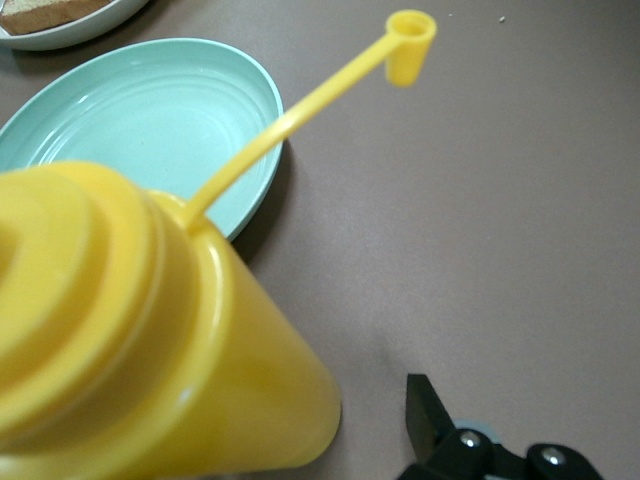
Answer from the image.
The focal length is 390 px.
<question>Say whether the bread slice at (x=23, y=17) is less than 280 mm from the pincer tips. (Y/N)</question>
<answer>N</answer>
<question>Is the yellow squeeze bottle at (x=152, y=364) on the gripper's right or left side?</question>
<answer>The answer is left.</answer>
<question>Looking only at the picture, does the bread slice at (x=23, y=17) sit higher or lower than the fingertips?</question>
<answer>In the picture, the bread slice at (x=23, y=17) appears higher than the fingertips.</answer>
